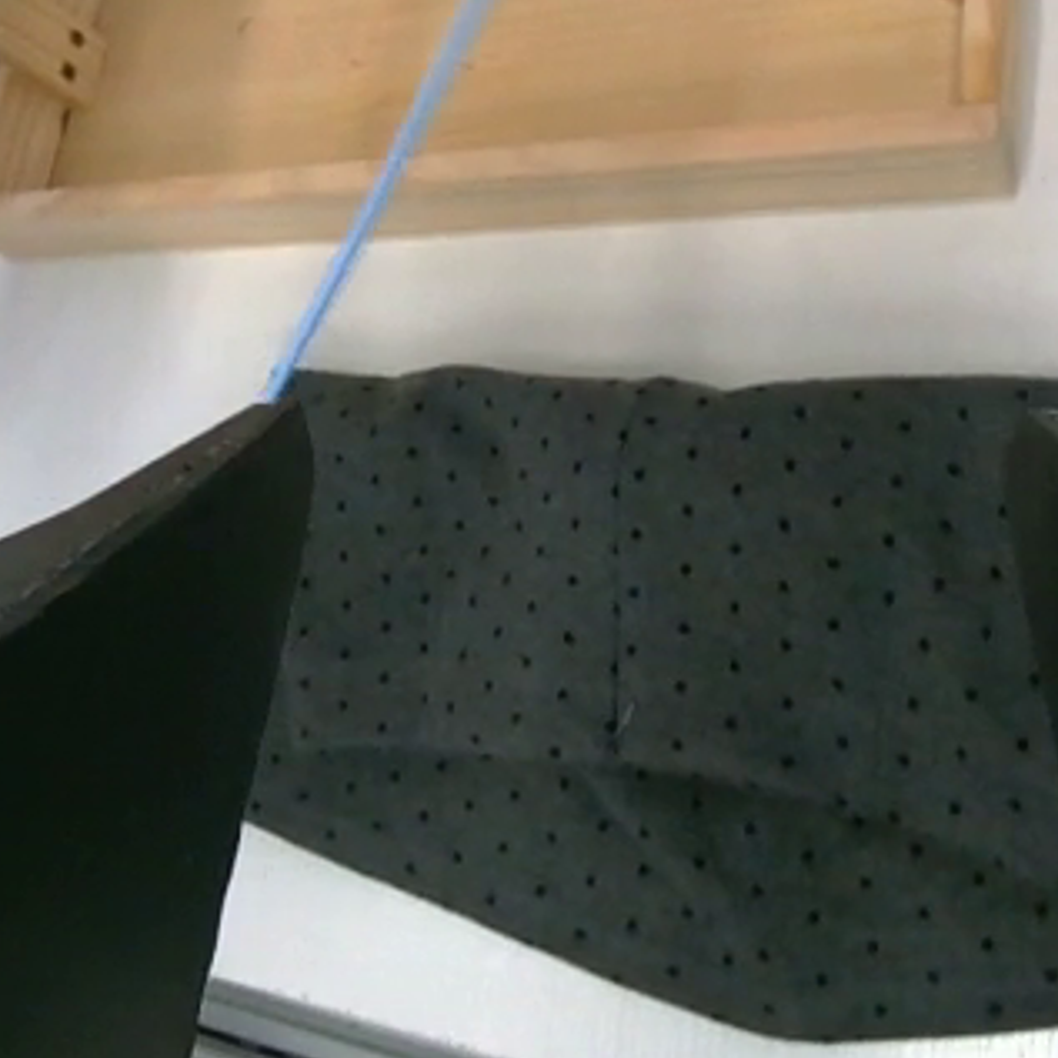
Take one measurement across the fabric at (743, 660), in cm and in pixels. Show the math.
True span ≈ 23.7 cm
Edge pixels: (704, 1013), (774, 390)
Apparent span = √((774 - 704)² + (1013 - 390)²) = 627 px
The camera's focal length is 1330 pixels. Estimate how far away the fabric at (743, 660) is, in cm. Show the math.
Distance from the camera = focal length · true span / apparent span = 1330 · 23.7 / 627 = 50.3 cm
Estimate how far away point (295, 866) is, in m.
0.577
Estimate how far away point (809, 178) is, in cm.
58.9
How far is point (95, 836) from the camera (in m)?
0.098
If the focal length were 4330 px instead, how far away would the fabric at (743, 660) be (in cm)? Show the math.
Distance from the camera = focal length · true span / apparent span = 4330 · 23.7 / 627 = 163.7 cm
